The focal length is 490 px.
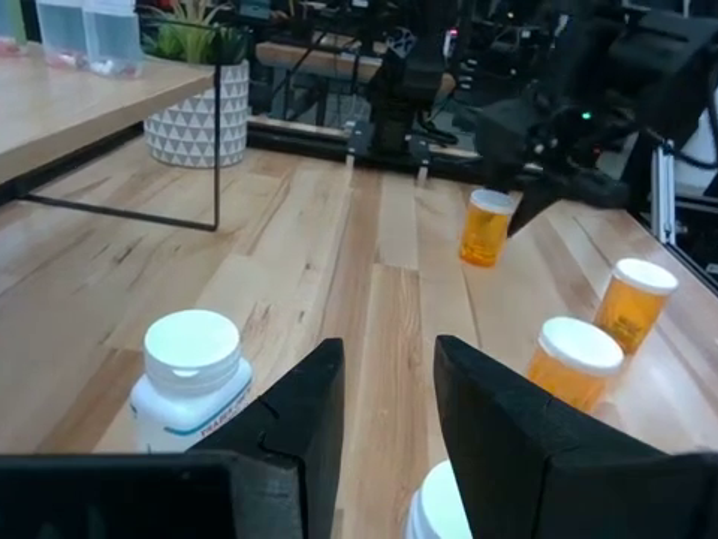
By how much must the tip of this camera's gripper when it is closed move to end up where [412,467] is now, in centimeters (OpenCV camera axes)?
(2.3, 9.0, 15.9)

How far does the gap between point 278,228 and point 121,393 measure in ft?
0.830

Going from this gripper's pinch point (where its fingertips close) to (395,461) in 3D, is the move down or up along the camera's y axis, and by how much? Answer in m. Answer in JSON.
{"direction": "down", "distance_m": 0.088}

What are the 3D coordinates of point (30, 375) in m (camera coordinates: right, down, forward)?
(-0.198, 0.064, 0.283)

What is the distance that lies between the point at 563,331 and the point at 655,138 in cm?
19.4

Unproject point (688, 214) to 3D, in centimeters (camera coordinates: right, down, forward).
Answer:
(48.6, -8.0, 72.4)

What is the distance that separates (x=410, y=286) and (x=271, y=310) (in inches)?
5.19

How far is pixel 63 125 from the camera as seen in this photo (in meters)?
0.229

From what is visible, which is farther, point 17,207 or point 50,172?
point 50,172

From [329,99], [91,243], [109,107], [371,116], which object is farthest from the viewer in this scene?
[329,99]

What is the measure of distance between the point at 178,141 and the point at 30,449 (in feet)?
1.417

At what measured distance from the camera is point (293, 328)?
1.181 feet

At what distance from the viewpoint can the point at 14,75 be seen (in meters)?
0.297

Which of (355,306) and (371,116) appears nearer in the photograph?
(355,306)

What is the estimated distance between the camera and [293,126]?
0.774 meters

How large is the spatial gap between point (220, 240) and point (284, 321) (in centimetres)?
13.9

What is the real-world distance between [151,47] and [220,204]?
21.5 cm

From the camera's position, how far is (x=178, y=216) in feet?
1.597

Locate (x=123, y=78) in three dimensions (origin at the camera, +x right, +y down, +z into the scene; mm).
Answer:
(-163, -132, 329)

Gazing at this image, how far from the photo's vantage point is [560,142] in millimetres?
411

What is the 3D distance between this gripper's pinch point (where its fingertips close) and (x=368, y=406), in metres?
0.205

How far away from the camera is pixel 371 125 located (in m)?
0.732

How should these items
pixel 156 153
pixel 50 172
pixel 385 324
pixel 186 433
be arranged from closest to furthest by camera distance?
pixel 186 433 < pixel 385 324 < pixel 50 172 < pixel 156 153

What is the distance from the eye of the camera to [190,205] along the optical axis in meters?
0.511

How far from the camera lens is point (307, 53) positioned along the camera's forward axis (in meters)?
2.008

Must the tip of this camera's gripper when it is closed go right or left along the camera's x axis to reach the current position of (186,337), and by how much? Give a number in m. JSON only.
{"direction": "left", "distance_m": 0.080}

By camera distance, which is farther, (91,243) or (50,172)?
(50,172)
